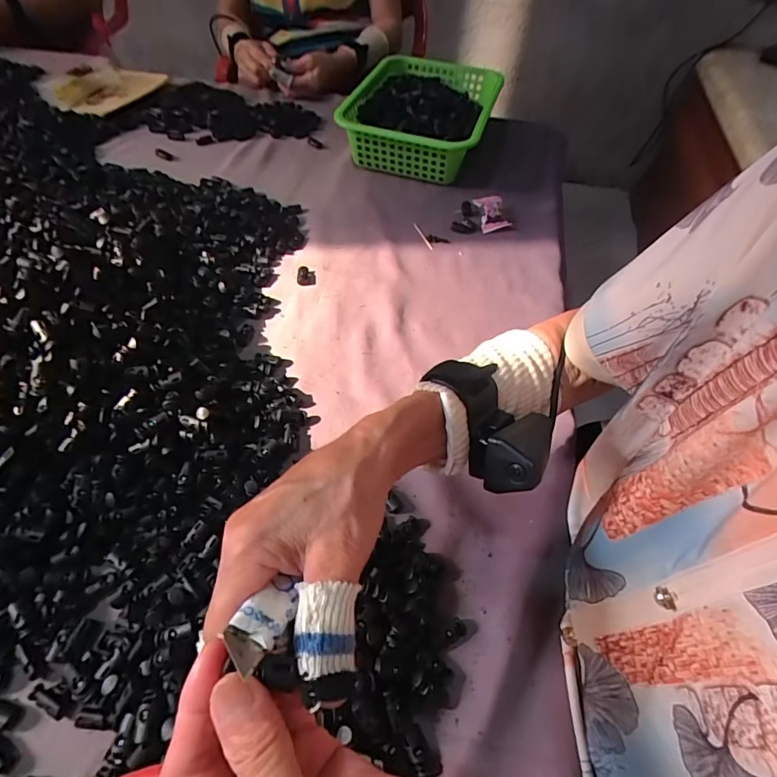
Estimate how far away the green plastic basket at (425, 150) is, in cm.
75.5
